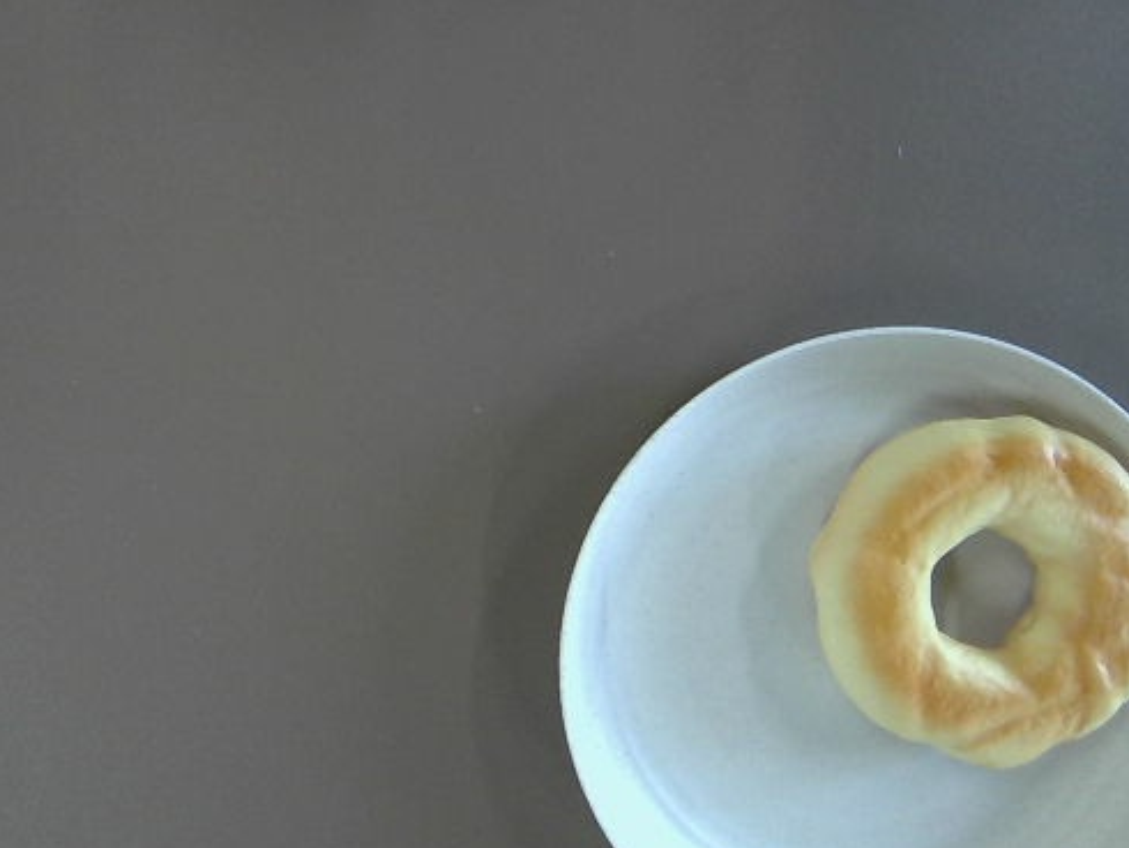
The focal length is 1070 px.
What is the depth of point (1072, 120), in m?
0.339
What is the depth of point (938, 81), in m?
0.339
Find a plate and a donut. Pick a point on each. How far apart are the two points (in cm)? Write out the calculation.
Plate: pixel (726, 761), depth ≈ 33.6 cm
Donut: pixel (1024, 480), depth ≈ 30.9 cm
Difference in the image plane ≈ 12.1 cm
Depth difference = 33.6 − 30.9 = 2.7 cm
Straight-line distance = √(difference in the image plane² + depth difference²) = √(12.1² + 2.7²) = 12.4 cm
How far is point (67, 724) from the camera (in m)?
0.343
